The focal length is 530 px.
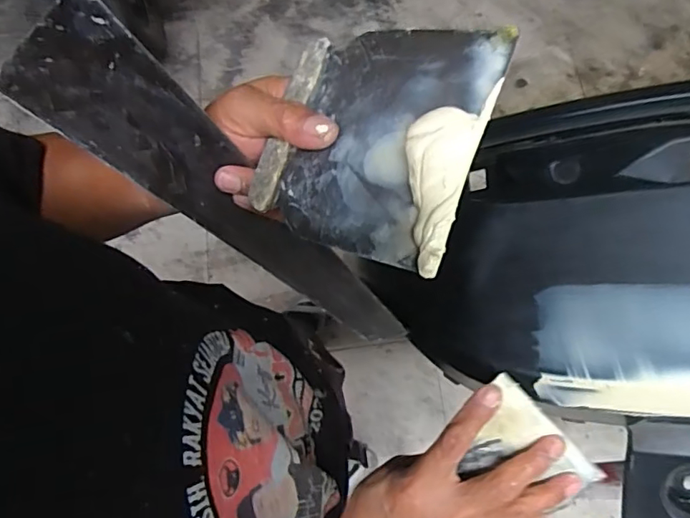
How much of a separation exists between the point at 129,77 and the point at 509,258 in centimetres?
24.6

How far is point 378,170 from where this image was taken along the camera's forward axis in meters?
0.247

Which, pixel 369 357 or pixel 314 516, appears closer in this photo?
pixel 314 516

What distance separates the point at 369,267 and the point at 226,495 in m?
0.196

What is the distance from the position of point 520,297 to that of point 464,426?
8.8 cm

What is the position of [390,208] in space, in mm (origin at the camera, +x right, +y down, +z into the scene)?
(21, -23, 238)

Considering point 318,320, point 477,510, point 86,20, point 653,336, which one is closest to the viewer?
point 86,20

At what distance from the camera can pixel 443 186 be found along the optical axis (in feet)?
0.723

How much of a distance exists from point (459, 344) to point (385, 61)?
0.634 ft

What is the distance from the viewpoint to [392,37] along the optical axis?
0.874 feet

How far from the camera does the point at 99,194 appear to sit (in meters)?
0.382

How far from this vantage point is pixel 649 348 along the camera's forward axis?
0.951ft

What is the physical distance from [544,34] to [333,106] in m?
1.685

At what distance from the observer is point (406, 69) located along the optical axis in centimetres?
25.6

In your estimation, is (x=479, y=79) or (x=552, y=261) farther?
(x=552, y=261)

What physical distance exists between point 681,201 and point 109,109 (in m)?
0.320

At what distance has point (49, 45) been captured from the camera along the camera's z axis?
24.5cm

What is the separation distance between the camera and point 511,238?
13.77 inches

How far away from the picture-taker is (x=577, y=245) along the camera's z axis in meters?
0.324

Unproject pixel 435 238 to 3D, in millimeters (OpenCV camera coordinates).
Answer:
(37, -8, 216)

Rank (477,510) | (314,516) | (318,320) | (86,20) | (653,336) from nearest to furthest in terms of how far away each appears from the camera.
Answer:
(86,20) < (653,336) < (477,510) < (314,516) < (318,320)

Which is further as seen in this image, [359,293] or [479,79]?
[359,293]

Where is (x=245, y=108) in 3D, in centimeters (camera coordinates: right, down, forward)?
(-5.0, -7.6, 26.8)
